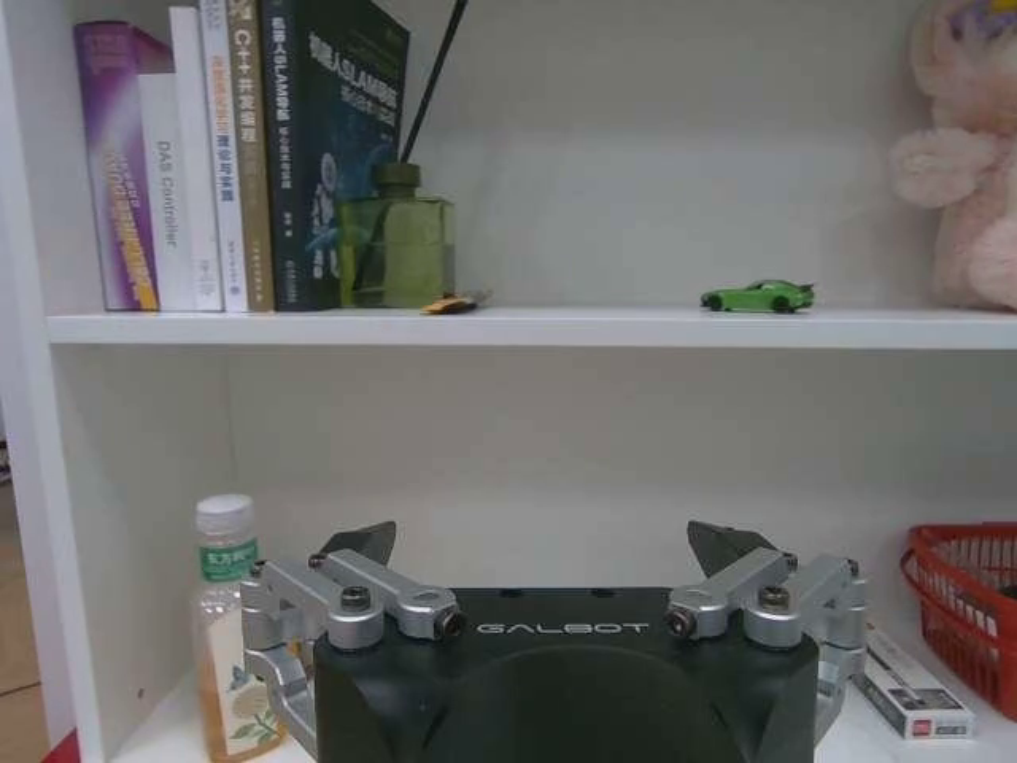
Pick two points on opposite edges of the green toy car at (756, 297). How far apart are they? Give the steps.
Actual size ≈ 8.1 cm
Endpoints: (701, 297), (814, 297)
Size in pixels = 814 - 701 = 113 px
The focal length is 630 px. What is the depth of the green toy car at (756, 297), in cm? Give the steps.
Distance = focal length * actual size / size in pixels = 630 * 8.1 / 113 = 45.2 cm
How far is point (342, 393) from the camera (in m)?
0.663
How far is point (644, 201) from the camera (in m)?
0.618
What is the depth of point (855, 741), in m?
0.509
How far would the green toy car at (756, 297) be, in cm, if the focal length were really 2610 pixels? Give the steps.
Distance = focal length * actual size / size in pixels = 2610 * 8.1 / 113 = 187.1 cm
